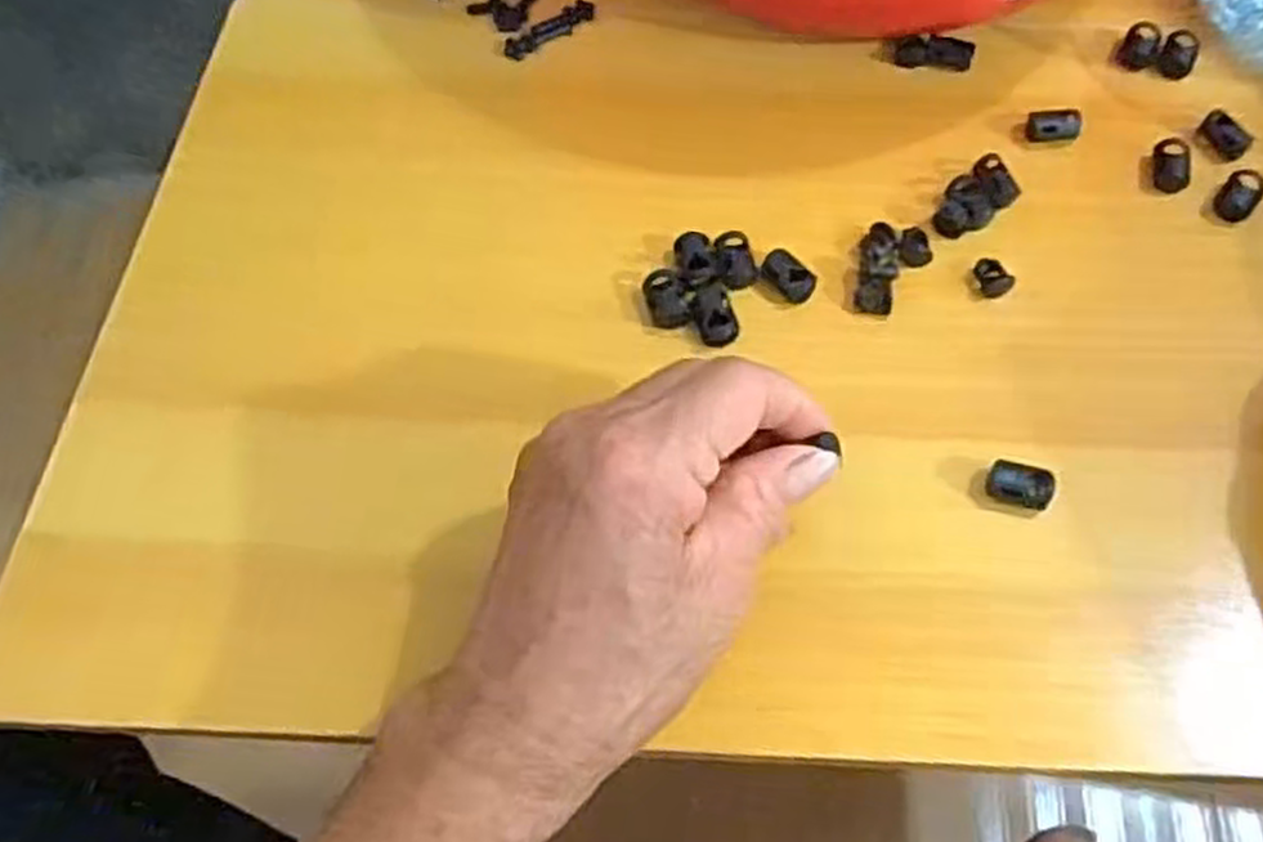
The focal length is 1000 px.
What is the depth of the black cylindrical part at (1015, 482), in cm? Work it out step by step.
Endpoints: (984, 477), (1054, 495)
True size ≈ 2.4 cm
Apparent size = sqrt((1054 - 984)^2 + (495 - 477)^2) = 72 px
Depth = focal length * true size / apparent size = 1000 * 2.4 / 72 = 33.3 cm
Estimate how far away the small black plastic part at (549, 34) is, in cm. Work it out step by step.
Endpoints: (504, 56), (595, 6)
True size ≈ 4.4 cm
Apparent size = sqrt((595 - 504)^2 + (56 - 6)^2) = 104 px
Depth = focal length * true size / apparent size = 1000 * 4.4 / 104 = 42.3 cm
